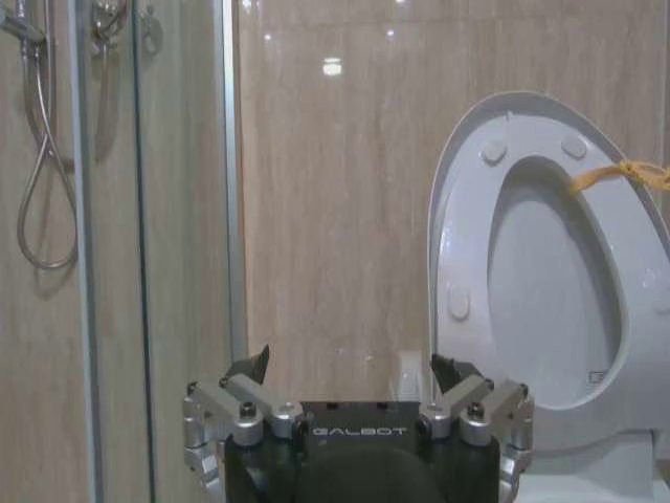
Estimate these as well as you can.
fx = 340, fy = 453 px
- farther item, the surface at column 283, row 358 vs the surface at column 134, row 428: The surface at column 283, row 358
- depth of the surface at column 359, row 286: 859 millimetres
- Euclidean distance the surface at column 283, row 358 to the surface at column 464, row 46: 738 millimetres
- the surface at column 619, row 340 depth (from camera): 543 millimetres
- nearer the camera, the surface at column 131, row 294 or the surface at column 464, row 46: The surface at column 131, row 294
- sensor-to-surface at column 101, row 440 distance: 392 millimetres
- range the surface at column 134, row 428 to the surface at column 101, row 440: 43 millimetres
